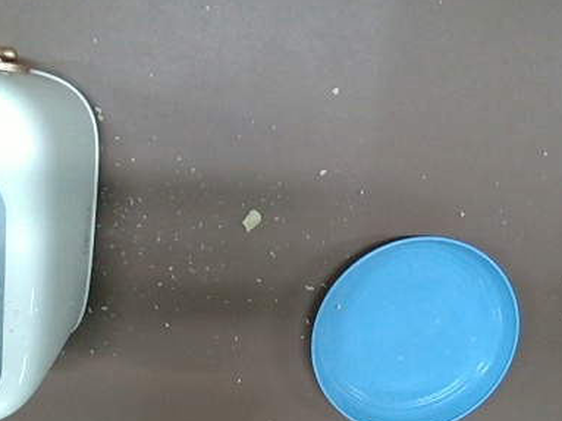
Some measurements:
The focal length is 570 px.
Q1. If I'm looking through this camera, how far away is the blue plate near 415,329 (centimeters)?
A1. Roughly 54.1 centimeters.

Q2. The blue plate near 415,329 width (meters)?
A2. Roughly 0.198 meters.

